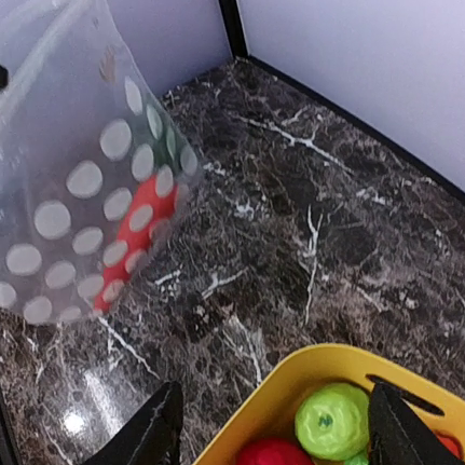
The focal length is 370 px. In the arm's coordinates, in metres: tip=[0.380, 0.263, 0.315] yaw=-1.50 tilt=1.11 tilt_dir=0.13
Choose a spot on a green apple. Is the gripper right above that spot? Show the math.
Green apple: at (331, 423)
Spot straight below the gripper: (310, 442)
Error right in the image ≈ 0.019 m
Error up in the image ≈ 0.016 m
Image right, in the arm's axes = (cos(yaw), sin(yaw)) = (cos(-1.50), sin(-1.50)) = (0.071, -0.997)
Image up, in the arm's axes = (-sin(yaw), cos(yaw)) = (0.997, 0.071)
Move = error right × image right + error up × image up = 0.019 × (0.071, -0.997) + 0.016 × (0.997, 0.071) = (0.017, -0.018) m
Target = tip + move = (0.380, 0.263) + (0.017, -0.018) = (0.397, 0.245) m
Length of the move = √(0.017² + (-0.018)²) = 0.025 m
Lined up (within 0.02 m)? 0.025 ≥ 0.02, so no
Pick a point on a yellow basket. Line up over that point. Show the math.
Yellow basket: at (267, 413)
Spot straight below the gripper: (310, 442)
Error right in the image ≈ -0.037 m
Error up in the image ≈ 0.028 m
Image right, in the arm's axes = (cos(yaw), sin(yaw)) = (cos(-1.50), sin(-1.50)) = (0.071, -0.997)
Image up, in the arm's axes = (-sin(yaw), cos(yaw)) = (0.997, 0.071)
Move = error right × image right + error up × image up = -0.037 × (0.071, -0.997) + 0.028 × (0.997, 0.071) = (0.025, 0.039) m
Target = tip + move = (0.380, 0.263) + (0.025, 0.039) = (0.405, 0.302) m
Length of the move = √(0.025² + 0.039²) = 0.046 m
Lined up already (within 0.02 m)? 0.046 ≥ 0.02, so no
